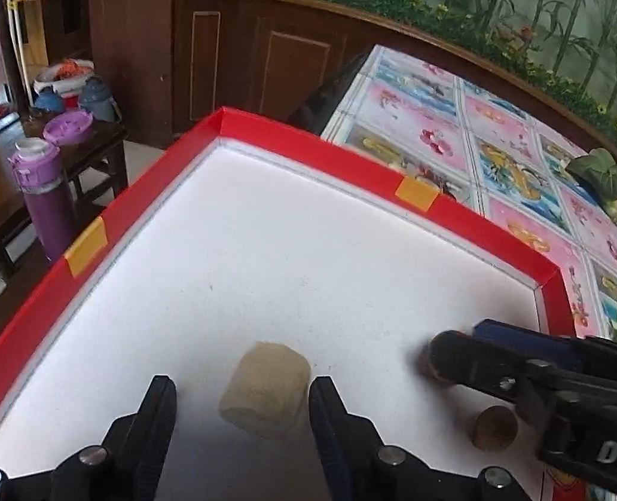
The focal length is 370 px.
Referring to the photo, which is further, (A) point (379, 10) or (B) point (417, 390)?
(A) point (379, 10)

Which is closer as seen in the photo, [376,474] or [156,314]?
[376,474]

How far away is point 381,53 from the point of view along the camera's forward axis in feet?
1.830

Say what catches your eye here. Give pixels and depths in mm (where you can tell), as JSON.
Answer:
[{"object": "red-rimmed white tray", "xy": [103, 237], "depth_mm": 139}, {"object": "purple bottle", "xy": [46, 201], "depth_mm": 354}, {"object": "pale beige fruit chunk", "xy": [265, 393], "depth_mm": 117}, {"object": "green vegetable", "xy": [606, 176]}]

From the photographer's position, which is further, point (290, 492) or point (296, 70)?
point (296, 70)

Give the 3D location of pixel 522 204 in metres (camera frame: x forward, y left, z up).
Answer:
(0.337, -0.226, 0.052)

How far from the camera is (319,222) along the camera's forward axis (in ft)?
0.687

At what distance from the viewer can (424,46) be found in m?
1.103

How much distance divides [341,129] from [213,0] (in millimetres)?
1188

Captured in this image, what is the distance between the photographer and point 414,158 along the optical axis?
0.321 metres

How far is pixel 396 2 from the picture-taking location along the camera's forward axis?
1.081 meters

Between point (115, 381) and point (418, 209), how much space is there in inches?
7.83

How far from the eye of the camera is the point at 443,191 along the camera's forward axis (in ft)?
0.985

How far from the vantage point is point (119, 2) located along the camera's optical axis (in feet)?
3.412

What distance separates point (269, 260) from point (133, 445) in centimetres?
11.8

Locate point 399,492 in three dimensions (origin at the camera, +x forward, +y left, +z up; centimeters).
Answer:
(6.3, -2.1, -4.9)

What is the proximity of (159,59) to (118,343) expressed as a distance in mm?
1416

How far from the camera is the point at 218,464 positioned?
0.362 ft
